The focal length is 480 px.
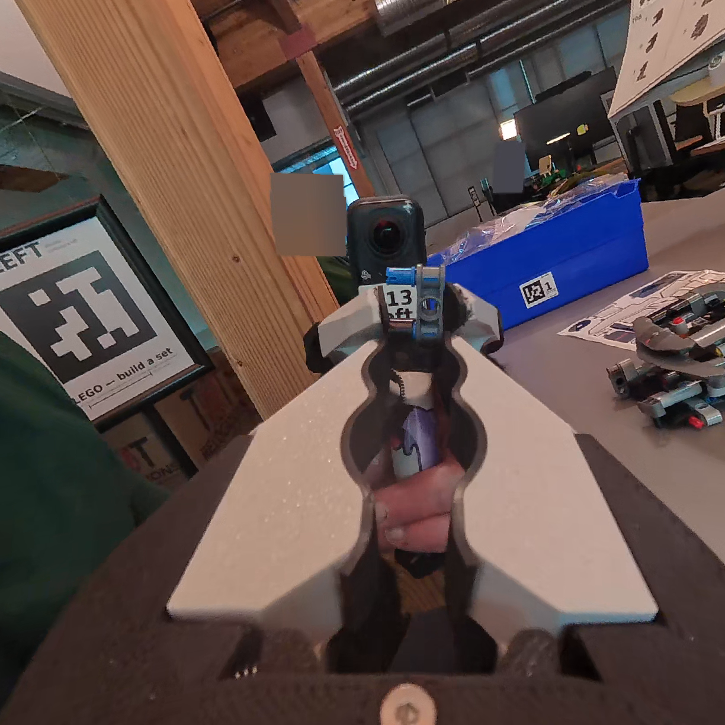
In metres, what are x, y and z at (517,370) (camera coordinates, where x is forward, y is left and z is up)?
(0.443, -0.150, -0.009)

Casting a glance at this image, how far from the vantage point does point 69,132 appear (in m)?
3.69

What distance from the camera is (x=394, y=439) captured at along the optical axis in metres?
0.23

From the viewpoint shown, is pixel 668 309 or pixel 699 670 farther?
pixel 668 309

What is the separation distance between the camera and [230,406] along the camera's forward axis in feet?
11.36

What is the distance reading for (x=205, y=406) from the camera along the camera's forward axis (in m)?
3.18

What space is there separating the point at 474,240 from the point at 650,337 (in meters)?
0.32

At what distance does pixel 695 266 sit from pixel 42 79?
3.53 m

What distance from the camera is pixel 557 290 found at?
0.55 m

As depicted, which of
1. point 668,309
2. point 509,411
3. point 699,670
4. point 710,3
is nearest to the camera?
point 699,670

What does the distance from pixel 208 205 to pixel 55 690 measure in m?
0.76

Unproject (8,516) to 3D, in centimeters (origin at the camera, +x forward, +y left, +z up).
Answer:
(25.7, 17.5, -7.8)

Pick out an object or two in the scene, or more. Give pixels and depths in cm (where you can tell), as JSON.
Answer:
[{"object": "sticker sheet", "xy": [639, 310]}, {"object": "small grey beam", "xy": [430, 307], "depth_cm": 13.8}]

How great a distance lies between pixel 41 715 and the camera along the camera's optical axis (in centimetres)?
5.5

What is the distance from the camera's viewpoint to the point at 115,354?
2.651ft

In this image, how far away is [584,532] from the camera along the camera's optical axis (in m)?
0.07

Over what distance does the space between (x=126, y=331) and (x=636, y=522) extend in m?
0.85

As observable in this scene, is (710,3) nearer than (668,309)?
No
